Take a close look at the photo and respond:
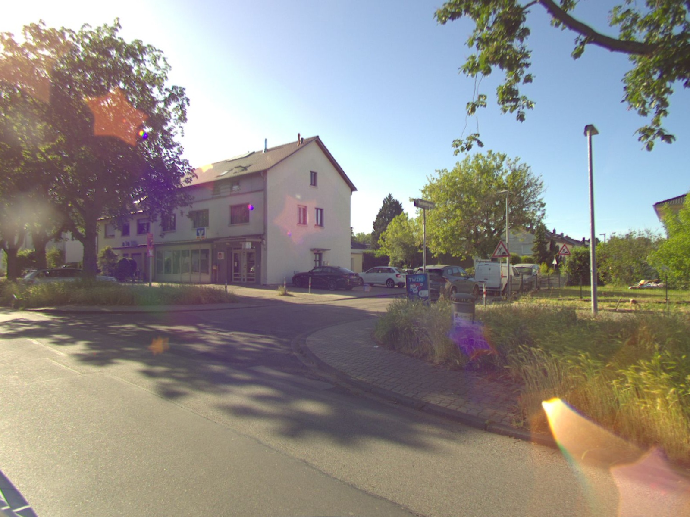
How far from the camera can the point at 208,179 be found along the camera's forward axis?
104 ft

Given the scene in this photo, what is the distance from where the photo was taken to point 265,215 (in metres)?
27.5

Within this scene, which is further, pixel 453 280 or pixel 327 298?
pixel 327 298

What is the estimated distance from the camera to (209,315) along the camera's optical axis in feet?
44.4

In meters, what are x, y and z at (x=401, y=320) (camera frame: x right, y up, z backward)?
(1.01, -1.08, -7.75)

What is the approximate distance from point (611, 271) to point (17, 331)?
29.0m

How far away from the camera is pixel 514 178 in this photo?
134 feet

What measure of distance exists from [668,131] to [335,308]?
10582 mm

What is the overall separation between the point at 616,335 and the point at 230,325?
28.0ft

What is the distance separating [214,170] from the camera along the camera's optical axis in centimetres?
3475

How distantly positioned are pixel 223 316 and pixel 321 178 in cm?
2042

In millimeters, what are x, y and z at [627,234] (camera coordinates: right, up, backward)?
(17191, 1447, -26955)

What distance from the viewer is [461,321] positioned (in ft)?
20.4

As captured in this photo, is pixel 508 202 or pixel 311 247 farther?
pixel 508 202

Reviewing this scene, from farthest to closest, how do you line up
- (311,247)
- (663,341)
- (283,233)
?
1. (311,247)
2. (283,233)
3. (663,341)

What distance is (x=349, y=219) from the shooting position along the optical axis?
3458cm

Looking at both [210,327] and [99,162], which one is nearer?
[210,327]

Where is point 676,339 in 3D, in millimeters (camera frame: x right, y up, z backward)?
(3630, -860, -4869)

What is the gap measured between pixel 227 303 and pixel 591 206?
42.9 ft

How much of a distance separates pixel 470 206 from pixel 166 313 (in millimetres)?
29635

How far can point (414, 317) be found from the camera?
7.91 metres

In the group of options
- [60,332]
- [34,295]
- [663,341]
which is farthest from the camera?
[34,295]

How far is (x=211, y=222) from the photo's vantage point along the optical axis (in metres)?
31.1
